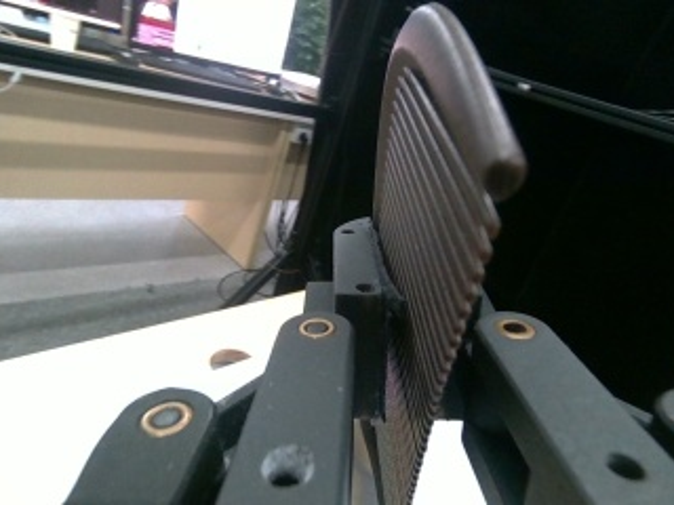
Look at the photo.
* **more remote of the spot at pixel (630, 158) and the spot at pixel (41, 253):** The spot at pixel (41, 253)
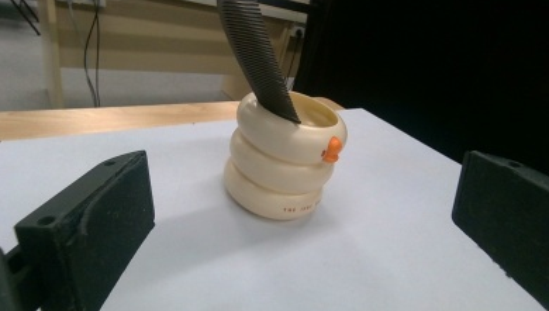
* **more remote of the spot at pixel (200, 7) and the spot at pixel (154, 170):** The spot at pixel (200, 7)
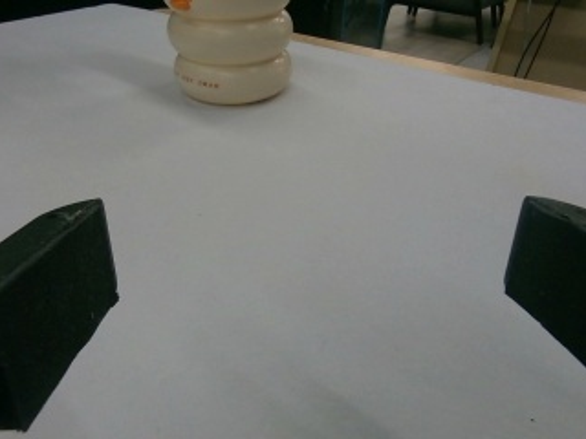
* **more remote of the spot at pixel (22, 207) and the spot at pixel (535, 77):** The spot at pixel (535, 77)
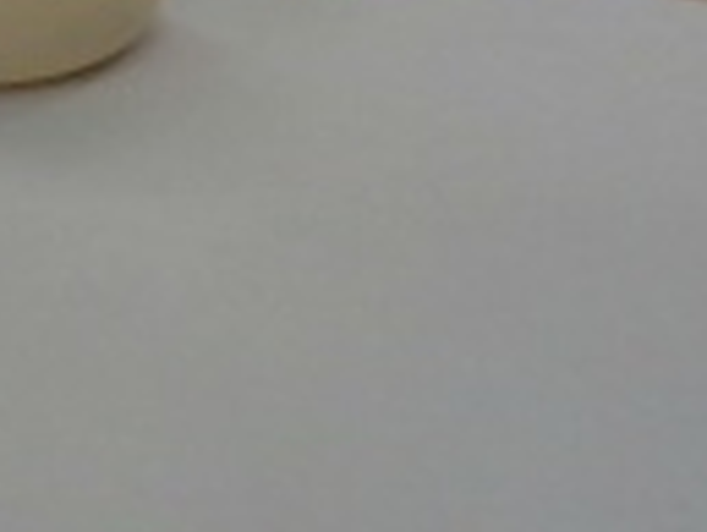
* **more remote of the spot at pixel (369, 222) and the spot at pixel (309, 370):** The spot at pixel (369, 222)
